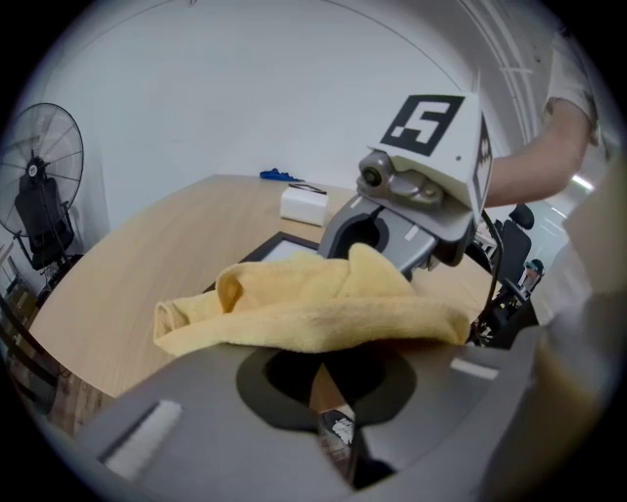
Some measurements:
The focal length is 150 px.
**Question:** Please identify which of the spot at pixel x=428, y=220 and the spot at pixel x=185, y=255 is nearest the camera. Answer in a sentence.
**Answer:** From the camera's viewpoint, the closer of the spot at pixel x=428, y=220 and the spot at pixel x=185, y=255 is the spot at pixel x=428, y=220.

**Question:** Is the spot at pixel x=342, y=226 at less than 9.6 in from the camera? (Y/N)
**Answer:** Y

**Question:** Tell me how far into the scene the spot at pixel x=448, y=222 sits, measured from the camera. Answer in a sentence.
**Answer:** In this image, the depth of the spot at pixel x=448, y=222 is roughly 2.9 in.

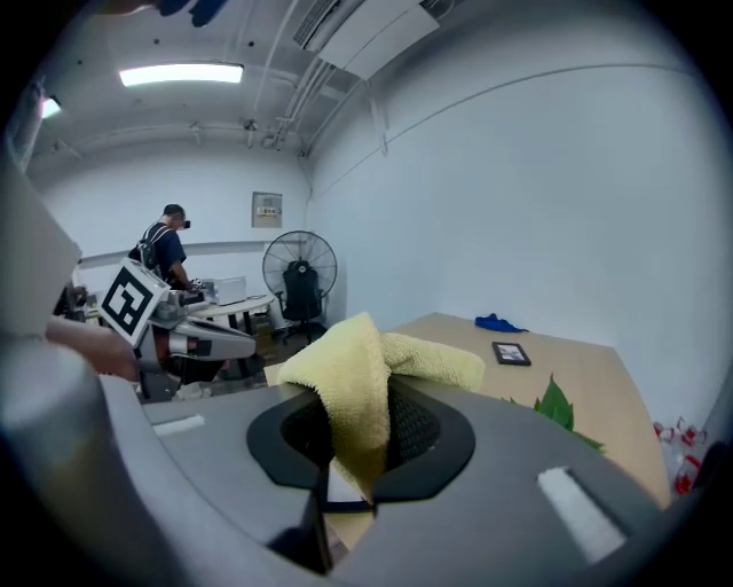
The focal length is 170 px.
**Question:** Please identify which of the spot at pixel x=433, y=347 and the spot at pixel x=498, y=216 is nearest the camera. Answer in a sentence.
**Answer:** From the camera's viewpoint, the closer of the spot at pixel x=433, y=347 and the spot at pixel x=498, y=216 is the spot at pixel x=433, y=347.

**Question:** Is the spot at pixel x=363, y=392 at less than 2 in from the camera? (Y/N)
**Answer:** N

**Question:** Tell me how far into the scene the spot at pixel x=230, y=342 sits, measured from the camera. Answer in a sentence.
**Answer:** In this image, the depth of the spot at pixel x=230, y=342 is roughly 6.5 in.

